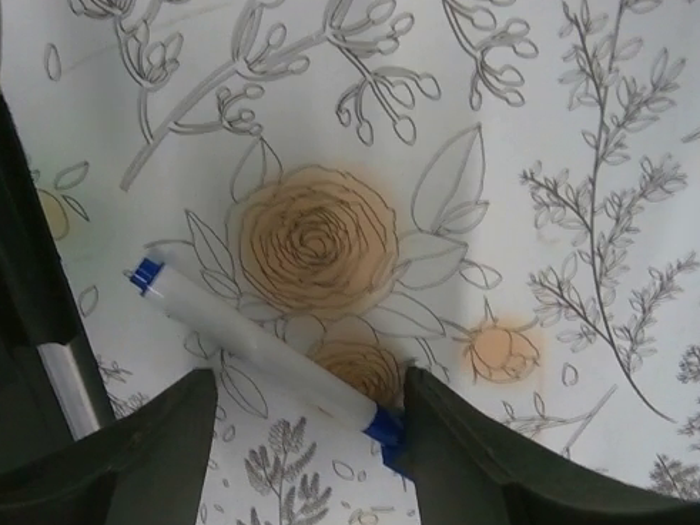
> Give the depth of point (565,201) relative to the camera.
A. 13 mm
B. 28 mm
C. 128 mm
D. 60 mm
C. 128 mm
> Compared with point (586,377), is point (385,57) closer to the camera?
A. Yes
B. No
A. Yes
> What's the depth to point (345,140)?
A. 121 mm
B. 13 mm
C. 57 mm
D. 27 mm
A. 121 mm
> From where the camera is, is point (630,422) the more distant one compared to the desk at (598,121)?
A. Yes
B. No
A. Yes
